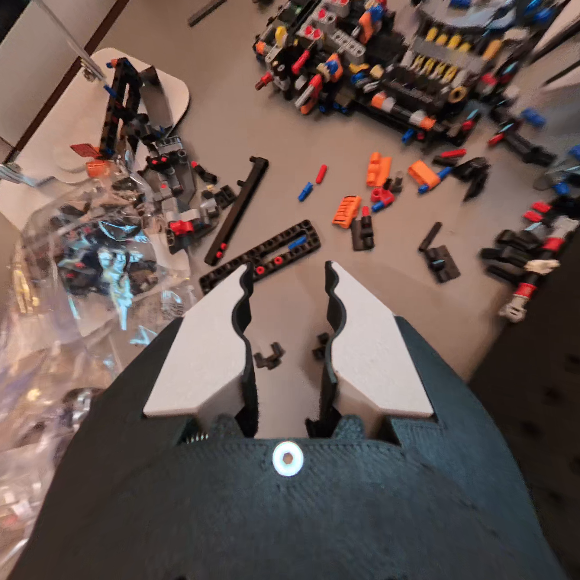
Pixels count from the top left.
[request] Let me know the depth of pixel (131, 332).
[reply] Maybe 6.6 in.
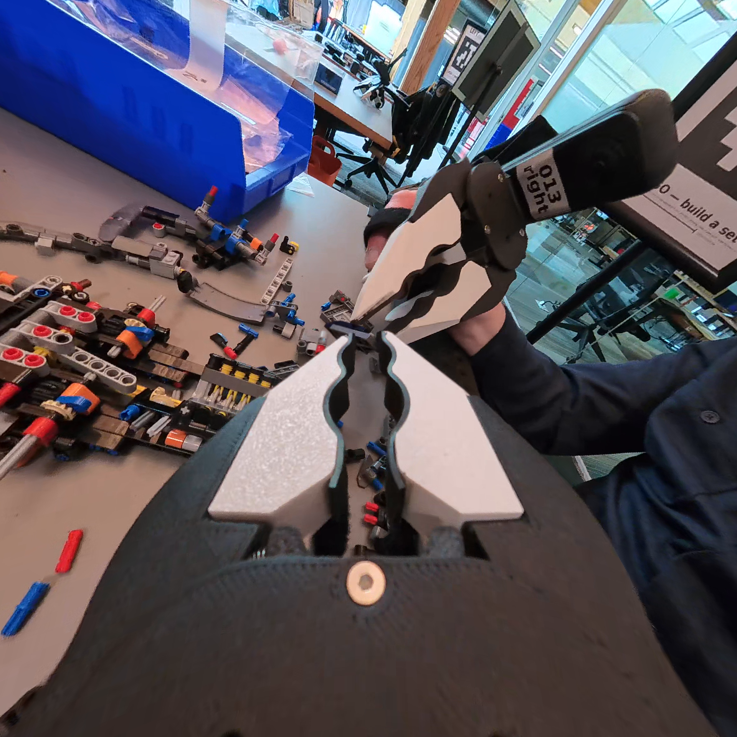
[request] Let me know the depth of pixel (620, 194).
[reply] Maybe 6.6 in.
